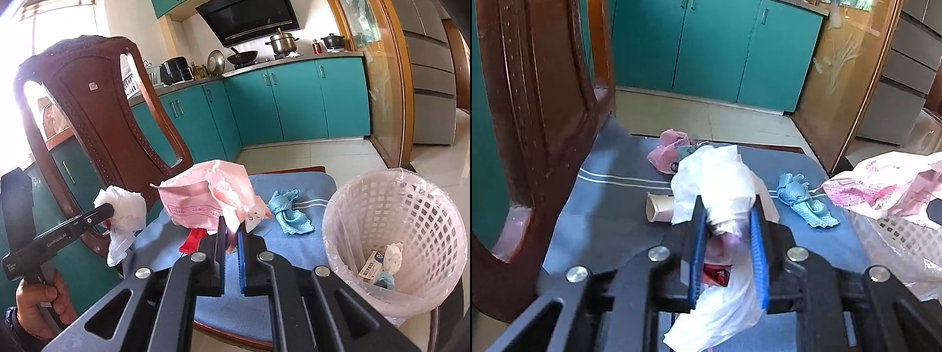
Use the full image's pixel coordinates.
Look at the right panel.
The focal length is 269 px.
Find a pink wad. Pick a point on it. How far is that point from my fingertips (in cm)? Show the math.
Where the fingertips would meet: at (725, 206), depth ≈ 13.1 cm
Pink wad: at (667, 155), depth ≈ 36.7 cm
Ahead = object depth - fingertip depth = 36.7 - 13.1 = 23.6 cm
Right of the fingertips ≈ -8.1 cm
Down from the fingertips ≈ -0.9 cm
Straight-line distance = sqrt(ahead^2 + right^2 + down^2) = sqrt(23.6^2 + (-8.1)^2 + (-0.9)^2) = 25.0 cm
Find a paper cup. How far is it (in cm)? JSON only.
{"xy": [661, 207], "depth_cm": 26.7}
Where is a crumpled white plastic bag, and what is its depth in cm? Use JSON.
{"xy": [719, 187], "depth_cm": 10.8}
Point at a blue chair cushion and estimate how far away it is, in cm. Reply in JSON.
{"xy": [615, 205], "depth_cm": 32.3}
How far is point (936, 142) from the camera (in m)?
2.337
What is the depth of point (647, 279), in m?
0.063
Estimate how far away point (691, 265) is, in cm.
7.4
